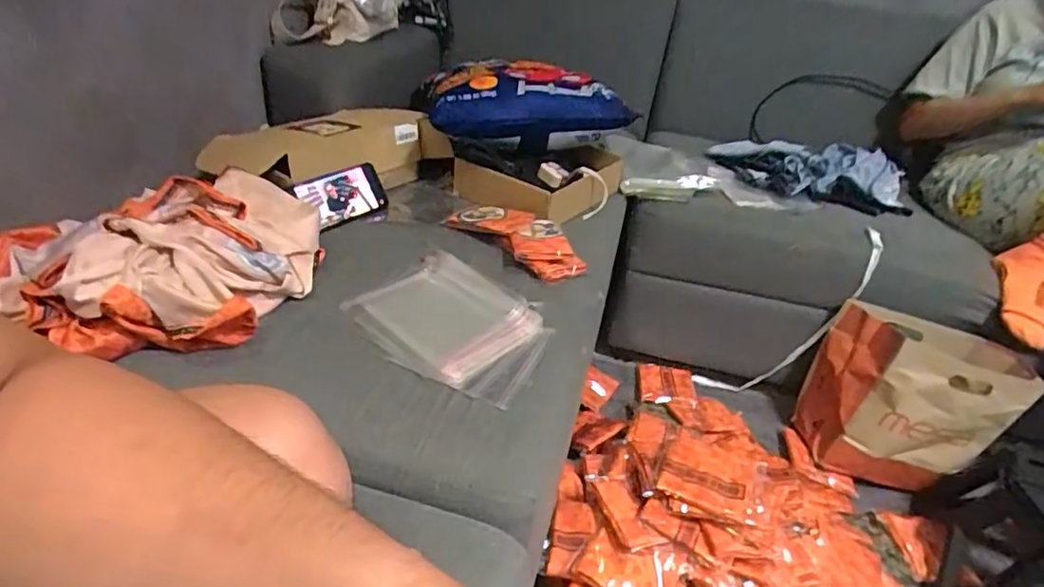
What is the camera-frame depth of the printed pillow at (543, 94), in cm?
103.2
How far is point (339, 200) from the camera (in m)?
0.871
